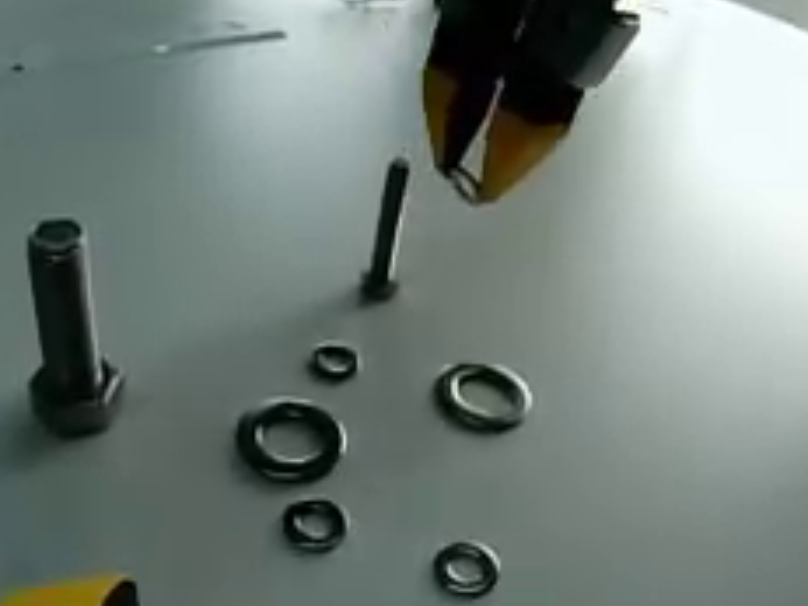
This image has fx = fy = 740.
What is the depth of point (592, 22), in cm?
24.7
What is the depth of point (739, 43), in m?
1.217
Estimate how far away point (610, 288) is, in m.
0.374
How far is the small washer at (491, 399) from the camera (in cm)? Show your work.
Actual size ≈ 3.7 cm
Edge pixels: (438, 399), (533, 399)
Size in pixels = 533 - 438 = 95 px
Depth = focal length × actual size / size in pixels = 740 × 3.7 / 95 = 28.8 cm
